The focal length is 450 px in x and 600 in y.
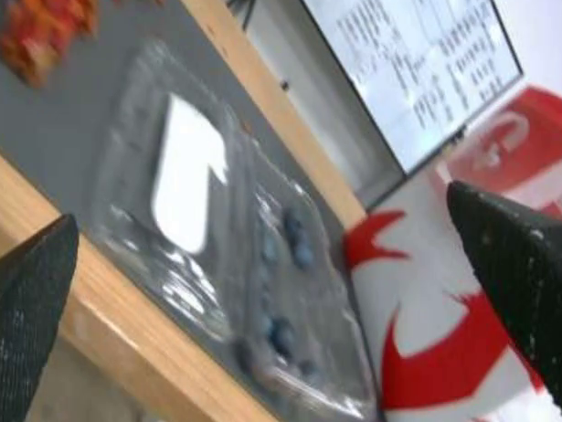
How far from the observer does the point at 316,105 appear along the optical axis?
11.108ft

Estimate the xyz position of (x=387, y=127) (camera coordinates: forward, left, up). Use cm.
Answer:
(323.7, -73.6, 44.6)

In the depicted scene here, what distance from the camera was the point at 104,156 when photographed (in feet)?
0.823

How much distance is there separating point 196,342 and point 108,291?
62 mm

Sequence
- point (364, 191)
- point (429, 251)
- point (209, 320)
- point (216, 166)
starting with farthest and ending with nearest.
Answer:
point (364, 191) > point (429, 251) > point (216, 166) > point (209, 320)

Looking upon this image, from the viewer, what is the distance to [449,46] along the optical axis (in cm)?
298.0

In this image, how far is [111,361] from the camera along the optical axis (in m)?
0.210

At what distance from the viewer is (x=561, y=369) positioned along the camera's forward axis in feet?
0.298

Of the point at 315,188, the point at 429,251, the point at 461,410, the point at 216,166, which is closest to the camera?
the point at 216,166

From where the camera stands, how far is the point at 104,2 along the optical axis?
34.5 cm

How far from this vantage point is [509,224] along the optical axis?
0.330 ft

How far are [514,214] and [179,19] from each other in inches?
18.36

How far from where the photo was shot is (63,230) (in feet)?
0.352

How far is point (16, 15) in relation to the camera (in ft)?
0.706

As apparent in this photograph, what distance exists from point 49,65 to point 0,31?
0.096 ft

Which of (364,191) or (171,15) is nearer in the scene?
(171,15)

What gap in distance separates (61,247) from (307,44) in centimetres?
317.2

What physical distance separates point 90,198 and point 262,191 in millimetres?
223

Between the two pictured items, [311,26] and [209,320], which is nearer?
[209,320]

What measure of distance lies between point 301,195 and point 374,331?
17.3cm

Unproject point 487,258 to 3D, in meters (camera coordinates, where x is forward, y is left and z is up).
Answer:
(0.109, -0.047, -0.008)

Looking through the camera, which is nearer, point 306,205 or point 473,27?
point 306,205

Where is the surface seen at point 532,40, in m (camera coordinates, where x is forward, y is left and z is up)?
(2.959, -1.566, 0.810)
